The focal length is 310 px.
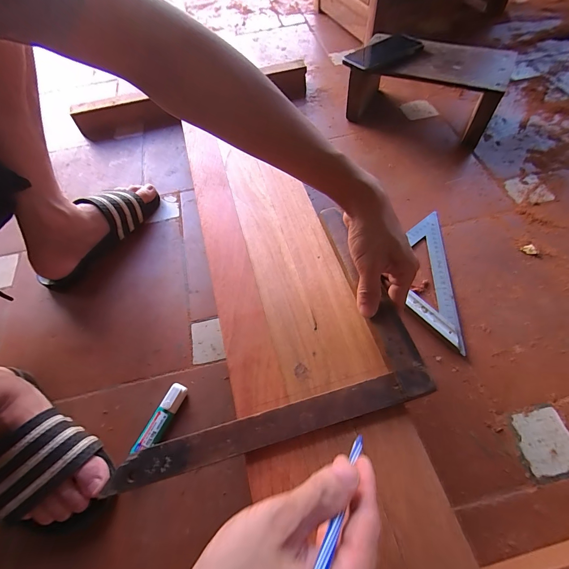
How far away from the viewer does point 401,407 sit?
30.3 cm

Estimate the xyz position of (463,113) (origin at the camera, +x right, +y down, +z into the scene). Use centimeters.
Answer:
(44.2, -42.3, 76.1)

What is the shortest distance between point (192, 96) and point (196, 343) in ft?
1.06

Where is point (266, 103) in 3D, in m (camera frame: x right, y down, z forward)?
(-0.016, -0.156, 0.266)

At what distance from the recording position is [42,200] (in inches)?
17.61

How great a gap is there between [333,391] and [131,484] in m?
0.20

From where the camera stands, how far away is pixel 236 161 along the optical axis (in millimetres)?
509

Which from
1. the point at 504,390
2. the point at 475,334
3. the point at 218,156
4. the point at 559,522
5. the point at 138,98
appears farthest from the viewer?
the point at 138,98

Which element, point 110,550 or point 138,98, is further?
point 138,98

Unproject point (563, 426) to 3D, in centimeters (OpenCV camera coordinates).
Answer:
(34.4, 17.5, 38.0)

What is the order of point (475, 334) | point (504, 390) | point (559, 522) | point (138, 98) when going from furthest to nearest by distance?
point (138, 98) > point (475, 334) > point (504, 390) > point (559, 522)

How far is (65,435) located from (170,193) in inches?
17.69

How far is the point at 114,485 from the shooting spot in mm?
279

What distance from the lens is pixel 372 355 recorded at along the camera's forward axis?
1.090 ft

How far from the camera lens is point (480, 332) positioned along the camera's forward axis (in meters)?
0.45

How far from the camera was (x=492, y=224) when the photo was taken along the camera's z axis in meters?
0.54

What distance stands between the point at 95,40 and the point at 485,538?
22.82 inches

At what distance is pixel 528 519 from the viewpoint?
13.20 inches

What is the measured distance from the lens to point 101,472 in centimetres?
36.4

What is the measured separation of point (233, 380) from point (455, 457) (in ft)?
0.93

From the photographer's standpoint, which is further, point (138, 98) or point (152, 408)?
point (138, 98)

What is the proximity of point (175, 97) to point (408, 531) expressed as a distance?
42.0 cm

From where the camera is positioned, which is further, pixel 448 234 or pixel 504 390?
pixel 448 234
